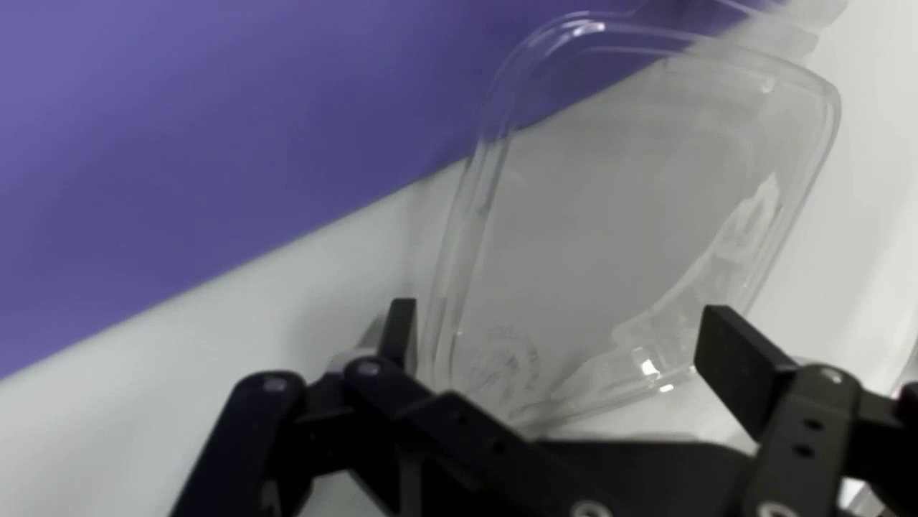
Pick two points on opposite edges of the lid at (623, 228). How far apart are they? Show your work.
Physical size ≈ 16.3 cm
Opposite edges: (562, 420), (687, 33)
Size in the image = sqrt((687 - 562)^2 + (420 - 33)^2) = 407 px
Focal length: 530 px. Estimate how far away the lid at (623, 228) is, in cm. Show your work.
Depth = focal length * physical size / size in the image = 530 * 16.3 / 407 = 21.2 cm
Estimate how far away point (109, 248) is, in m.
0.127
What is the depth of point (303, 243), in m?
0.149
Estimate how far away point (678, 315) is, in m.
0.245
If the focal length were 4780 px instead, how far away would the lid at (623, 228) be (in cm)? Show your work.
Depth = focal length * physical size / size in the image = 4780 * 16.3 / 407 = 191.4 cm
